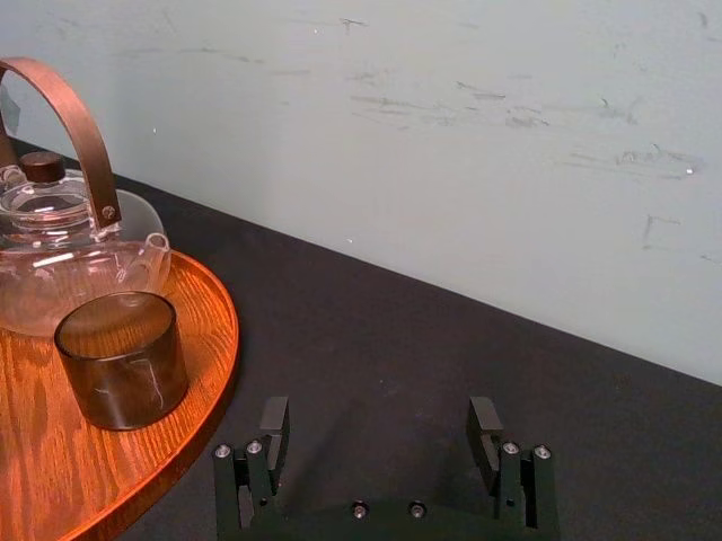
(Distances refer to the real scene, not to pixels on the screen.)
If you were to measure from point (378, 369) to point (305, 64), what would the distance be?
11.36 inches

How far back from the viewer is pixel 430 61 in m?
0.36

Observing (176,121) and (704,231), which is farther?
(176,121)

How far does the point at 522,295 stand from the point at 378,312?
0.13 meters

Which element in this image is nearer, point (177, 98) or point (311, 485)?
point (311, 485)

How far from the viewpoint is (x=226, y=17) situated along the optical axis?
17.20 inches

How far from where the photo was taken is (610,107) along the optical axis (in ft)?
1.02

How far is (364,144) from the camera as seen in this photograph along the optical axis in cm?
41.9

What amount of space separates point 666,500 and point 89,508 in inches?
12.61

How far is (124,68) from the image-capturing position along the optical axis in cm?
53.6

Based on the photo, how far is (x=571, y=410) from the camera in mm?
312

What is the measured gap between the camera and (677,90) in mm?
288

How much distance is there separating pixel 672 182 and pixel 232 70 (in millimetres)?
412

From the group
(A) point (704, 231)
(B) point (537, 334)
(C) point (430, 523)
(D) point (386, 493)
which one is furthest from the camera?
(B) point (537, 334)

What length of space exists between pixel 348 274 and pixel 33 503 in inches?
11.52

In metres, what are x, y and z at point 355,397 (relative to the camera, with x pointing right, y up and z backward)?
(-0.005, -0.084, -0.309)

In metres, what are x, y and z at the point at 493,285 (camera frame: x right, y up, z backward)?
(0.121, -0.008, -0.414)

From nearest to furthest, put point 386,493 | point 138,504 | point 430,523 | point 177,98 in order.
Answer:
point 430,523 < point 138,504 < point 386,493 < point 177,98

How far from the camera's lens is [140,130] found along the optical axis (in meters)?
0.57

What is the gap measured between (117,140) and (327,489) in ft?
1.83

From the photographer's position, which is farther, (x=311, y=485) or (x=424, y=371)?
(x=424, y=371)

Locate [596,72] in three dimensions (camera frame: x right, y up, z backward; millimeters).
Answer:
(162, 143, -306)

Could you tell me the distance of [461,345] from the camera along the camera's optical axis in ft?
1.20
